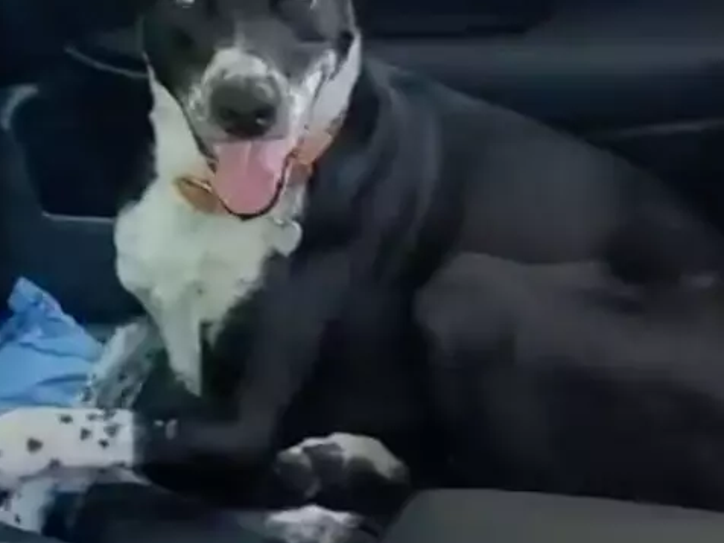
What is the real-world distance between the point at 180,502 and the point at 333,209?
10.4 inches

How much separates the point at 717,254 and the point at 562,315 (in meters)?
0.13

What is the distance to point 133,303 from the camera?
121cm

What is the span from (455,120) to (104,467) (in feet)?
1.30

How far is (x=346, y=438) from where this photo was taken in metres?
1.19

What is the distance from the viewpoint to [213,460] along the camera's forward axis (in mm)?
1199

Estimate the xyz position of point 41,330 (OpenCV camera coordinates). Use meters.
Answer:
(-0.26, 0.05, 1.21)

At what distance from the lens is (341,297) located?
1217mm

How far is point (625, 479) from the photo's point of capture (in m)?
1.19

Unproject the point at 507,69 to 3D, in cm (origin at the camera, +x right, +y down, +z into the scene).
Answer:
(11, -16, 122)

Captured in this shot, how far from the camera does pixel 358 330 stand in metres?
1.22

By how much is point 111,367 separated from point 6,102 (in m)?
0.23

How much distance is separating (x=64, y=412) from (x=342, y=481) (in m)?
0.23

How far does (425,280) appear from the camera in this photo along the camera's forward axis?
1.22m

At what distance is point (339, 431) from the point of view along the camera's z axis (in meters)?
1.20

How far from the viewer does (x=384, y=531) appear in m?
1.18

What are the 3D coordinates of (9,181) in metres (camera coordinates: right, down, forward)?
(-0.29, -0.07, 1.22)

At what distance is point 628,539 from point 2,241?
55cm
